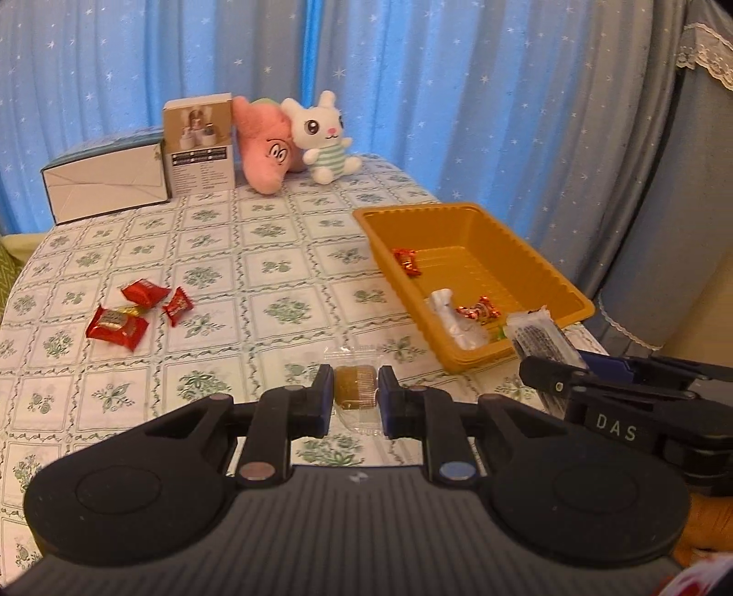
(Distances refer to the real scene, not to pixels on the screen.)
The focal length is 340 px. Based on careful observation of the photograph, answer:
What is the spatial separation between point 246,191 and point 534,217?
100.7 cm

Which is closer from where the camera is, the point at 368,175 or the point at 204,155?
the point at 204,155

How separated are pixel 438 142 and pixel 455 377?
807mm

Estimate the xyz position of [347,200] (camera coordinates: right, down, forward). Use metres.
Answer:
(-0.018, -0.166, 0.621)

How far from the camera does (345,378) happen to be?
134 millimetres

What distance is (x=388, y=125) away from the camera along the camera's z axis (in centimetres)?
88.2

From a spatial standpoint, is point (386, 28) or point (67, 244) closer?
point (67, 244)

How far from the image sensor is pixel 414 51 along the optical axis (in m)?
0.749

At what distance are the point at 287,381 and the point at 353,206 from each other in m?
0.377

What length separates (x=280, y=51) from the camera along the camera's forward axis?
2.128ft

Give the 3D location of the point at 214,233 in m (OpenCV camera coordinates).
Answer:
(-0.224, -0.088, 0.498)

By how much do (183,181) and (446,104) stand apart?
0.721 m

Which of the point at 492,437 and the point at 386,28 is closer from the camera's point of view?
the point at 492,437

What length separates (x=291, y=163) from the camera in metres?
0.672

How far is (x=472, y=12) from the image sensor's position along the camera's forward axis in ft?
2.164

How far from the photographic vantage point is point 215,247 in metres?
0.469

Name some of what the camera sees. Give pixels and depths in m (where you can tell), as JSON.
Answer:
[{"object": "pink plush", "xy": [270, 147], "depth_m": 0.619}, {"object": "brown carton", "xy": [199, 142], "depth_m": 0.556}, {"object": "white bunny plush", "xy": [323, 135], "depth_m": 0.614}, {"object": "clear wrapper", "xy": [356, 386]}, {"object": "white box", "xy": [106, 184], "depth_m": 0.502}, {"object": "tray", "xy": [376, 225]}]

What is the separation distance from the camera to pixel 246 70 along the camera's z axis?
711 millimetres
